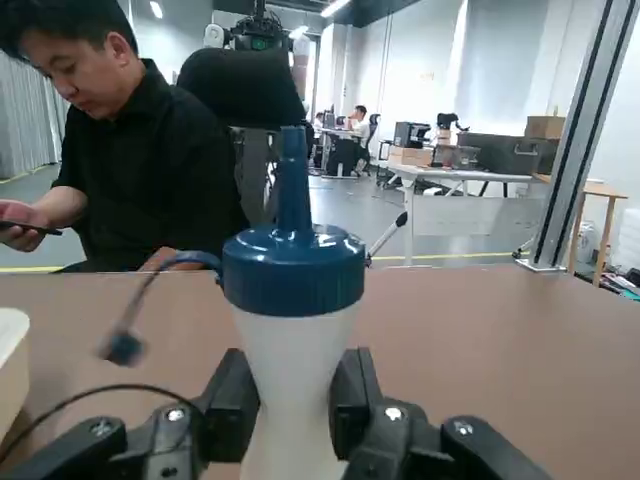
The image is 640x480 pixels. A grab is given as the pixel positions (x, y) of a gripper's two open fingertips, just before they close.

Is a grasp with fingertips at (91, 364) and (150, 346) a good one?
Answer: Yes

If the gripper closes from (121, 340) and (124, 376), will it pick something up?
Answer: No

